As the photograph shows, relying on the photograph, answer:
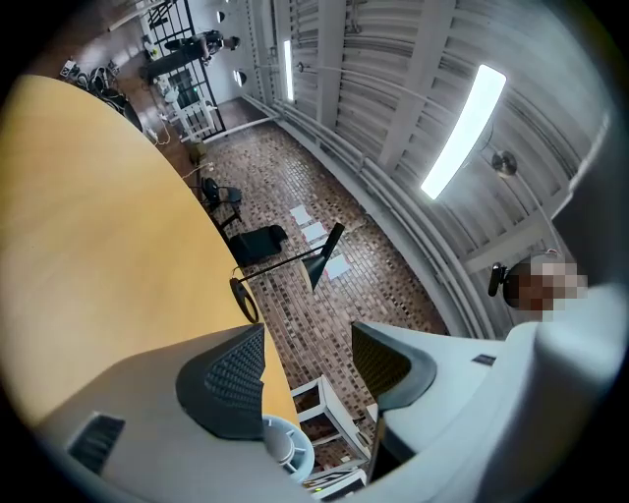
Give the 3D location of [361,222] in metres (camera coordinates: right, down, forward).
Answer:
(0.720, -0.341, 2.019)

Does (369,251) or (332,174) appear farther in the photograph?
(332,174)

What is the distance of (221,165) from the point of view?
2622mm

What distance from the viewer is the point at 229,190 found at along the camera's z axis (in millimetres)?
2152

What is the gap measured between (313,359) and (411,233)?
1.892m

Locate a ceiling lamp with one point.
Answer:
(464, 126)

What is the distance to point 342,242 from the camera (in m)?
1.896

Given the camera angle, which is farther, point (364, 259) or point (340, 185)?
point (340, 185)

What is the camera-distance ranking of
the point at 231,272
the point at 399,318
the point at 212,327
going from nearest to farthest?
1. the point at 212,327
2. the point at 231,272
3. the point at 399,318

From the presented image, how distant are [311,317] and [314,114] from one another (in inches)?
154.87

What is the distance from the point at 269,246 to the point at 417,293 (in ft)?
6.311

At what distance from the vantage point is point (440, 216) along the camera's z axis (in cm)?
156.9

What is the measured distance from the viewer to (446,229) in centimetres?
155.8

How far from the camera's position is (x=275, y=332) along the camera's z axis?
1.451 metres

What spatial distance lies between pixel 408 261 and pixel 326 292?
1166 millimetres

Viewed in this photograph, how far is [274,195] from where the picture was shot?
221.9cm

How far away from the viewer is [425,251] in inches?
63.18

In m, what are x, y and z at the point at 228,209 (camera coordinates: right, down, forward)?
(-1.259, -0.572, 2.103)
